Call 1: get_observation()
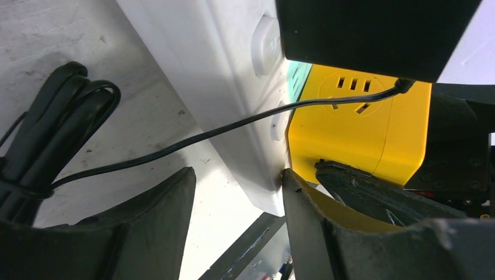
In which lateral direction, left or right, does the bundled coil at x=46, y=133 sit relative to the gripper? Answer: left
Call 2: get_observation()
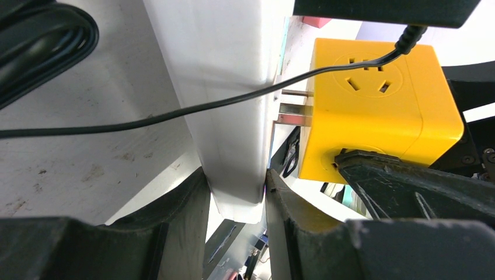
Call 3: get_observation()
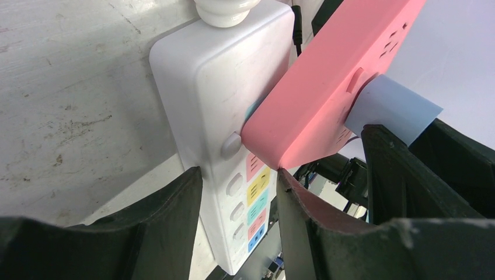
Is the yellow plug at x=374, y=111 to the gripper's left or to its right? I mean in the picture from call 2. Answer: right
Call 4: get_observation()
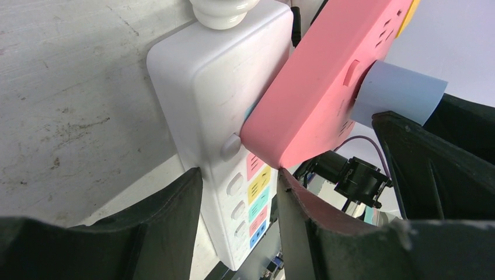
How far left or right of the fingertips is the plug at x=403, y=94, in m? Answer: right by 0.098
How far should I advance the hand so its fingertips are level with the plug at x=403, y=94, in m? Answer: 0.036
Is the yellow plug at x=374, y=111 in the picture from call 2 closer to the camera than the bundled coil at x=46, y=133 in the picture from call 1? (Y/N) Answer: N
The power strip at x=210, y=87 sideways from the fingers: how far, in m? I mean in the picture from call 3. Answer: left by 0.010
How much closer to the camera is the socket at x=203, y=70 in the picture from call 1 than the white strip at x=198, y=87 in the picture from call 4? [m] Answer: 0.031
